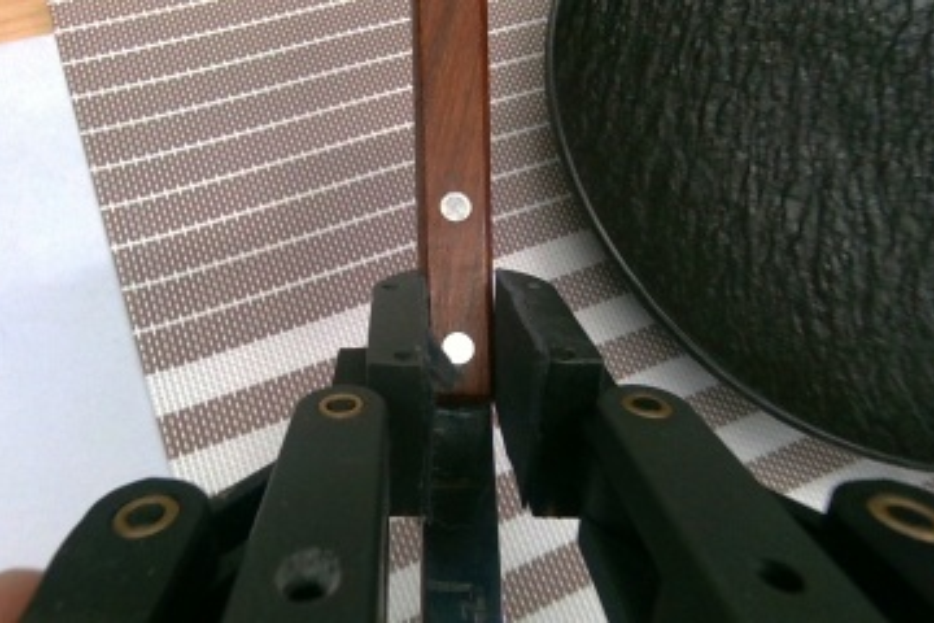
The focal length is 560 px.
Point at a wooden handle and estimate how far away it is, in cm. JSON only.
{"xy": [444, 141], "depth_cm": 10.5}
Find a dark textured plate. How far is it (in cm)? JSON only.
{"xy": [751, 115], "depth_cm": 17.8}
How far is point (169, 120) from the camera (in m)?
0.17
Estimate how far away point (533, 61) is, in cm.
18.6
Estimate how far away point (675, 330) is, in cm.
14.2
